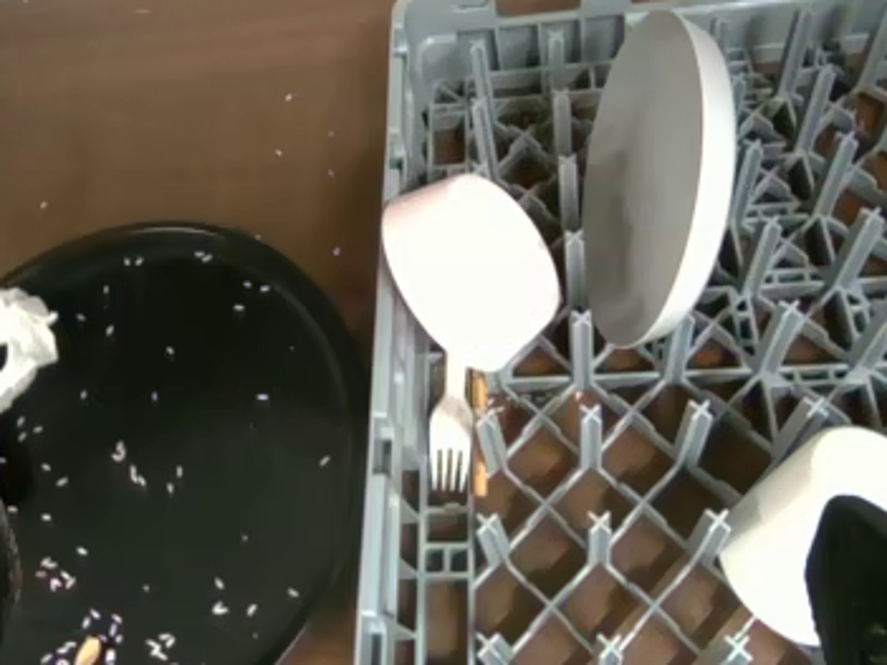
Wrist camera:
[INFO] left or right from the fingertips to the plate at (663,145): right
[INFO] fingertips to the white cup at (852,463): 34.1 centimeters
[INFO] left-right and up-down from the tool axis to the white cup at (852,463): right 20.0 centimeters, down 17.2 centimeters
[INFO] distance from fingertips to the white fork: 40.5 centimeters
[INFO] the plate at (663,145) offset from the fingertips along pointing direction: 34.1 centimeters
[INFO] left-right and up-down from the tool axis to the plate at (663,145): right 13.6 centimeters, down 6.5 centimeters
